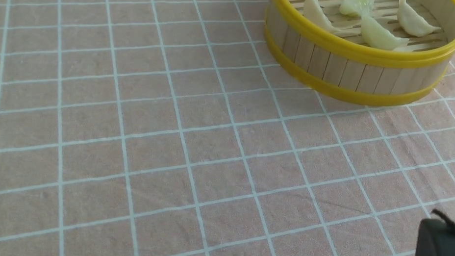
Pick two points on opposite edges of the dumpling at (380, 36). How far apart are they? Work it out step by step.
Physical size ~ 4.8 cm
Endpoints: (361, 25), (397, 47)
Size in pixels = sqrt((397 - 361)**2 + (47 - 25)**2) = 42 px
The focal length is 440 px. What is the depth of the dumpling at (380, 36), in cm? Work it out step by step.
Distance = focal length * physical size / size in pixels = 440 * 4.8 / 42 = 50.3 cm
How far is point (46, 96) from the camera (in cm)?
39.8
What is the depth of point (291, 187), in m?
0.392
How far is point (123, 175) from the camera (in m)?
0.362
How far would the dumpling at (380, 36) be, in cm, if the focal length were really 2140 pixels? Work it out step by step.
Distance = focal length * physical size / size in pixels = 2140 * 4.8 / 42 = 244.6 cm
